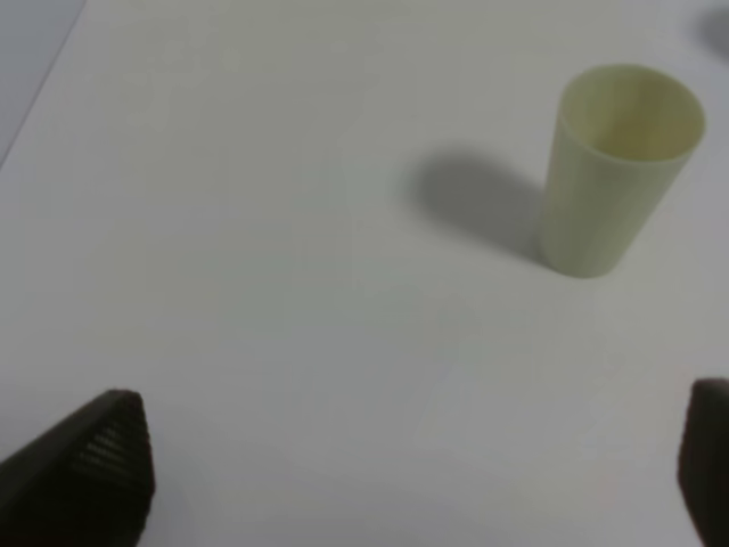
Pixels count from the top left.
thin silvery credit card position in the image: thin silvery credit card not visible
sensor-to-pale yellow-green cup at (621, 171) distance: 0.301 metres
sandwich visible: no
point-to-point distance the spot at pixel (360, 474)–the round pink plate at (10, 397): round pink plate not found
